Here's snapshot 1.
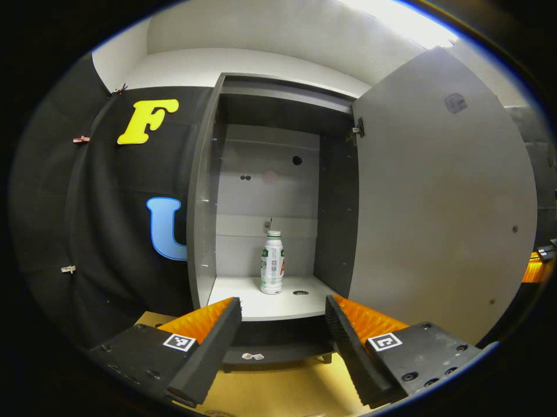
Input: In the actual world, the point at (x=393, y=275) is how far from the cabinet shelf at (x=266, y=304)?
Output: about 31.6 centimetres
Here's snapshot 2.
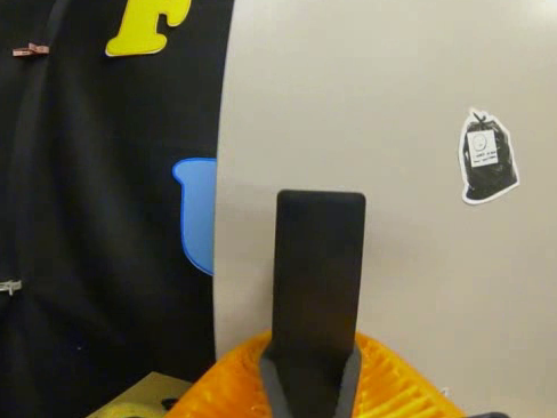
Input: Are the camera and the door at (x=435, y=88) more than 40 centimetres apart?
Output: no
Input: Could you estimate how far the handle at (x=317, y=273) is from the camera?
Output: about 12.1 centimetres
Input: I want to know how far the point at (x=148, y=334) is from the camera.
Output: about 76.7 centimetres
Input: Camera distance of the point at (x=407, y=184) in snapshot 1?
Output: about 25.6 centimetres
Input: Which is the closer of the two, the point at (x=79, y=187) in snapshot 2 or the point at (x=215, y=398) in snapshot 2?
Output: the point at (x=215, y=398) in snapshot 2
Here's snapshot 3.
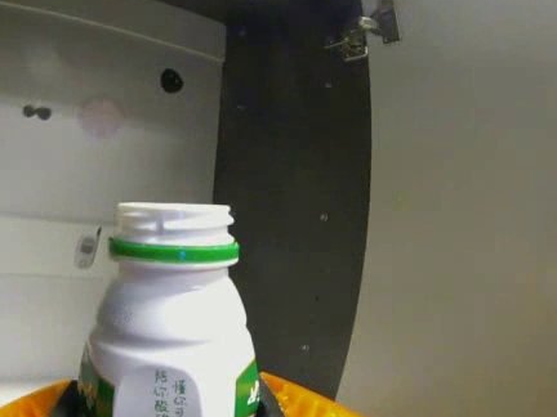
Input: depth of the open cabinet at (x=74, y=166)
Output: about 44.5 centimetres
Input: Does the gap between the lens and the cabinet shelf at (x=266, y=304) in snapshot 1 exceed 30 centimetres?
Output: yes
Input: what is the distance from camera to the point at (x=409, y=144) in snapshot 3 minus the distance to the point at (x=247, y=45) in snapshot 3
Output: about -18.9 centimetres
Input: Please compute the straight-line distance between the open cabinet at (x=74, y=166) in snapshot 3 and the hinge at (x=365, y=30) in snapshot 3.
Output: about 37.8 centimetres
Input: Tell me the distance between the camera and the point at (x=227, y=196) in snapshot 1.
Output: about 60.8 centimetres
